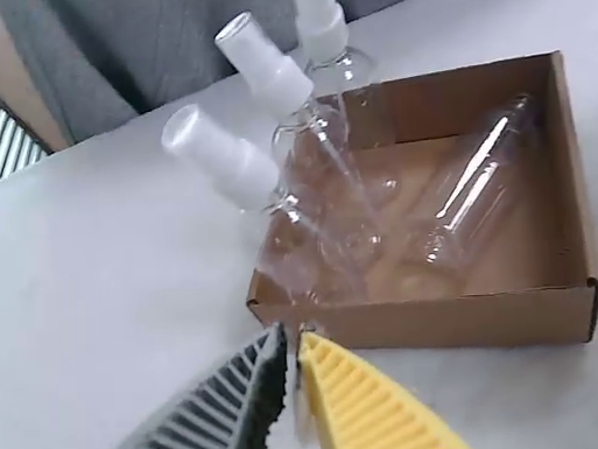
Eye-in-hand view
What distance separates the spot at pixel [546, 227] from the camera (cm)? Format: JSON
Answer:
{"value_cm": 30.1}
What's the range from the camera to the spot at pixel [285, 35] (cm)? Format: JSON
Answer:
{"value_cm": 54.4}
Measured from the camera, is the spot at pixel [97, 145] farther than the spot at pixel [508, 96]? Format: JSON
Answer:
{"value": true}
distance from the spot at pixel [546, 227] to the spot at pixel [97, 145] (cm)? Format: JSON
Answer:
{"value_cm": 44.4}
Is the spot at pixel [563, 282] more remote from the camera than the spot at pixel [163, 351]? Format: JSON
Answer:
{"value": false}
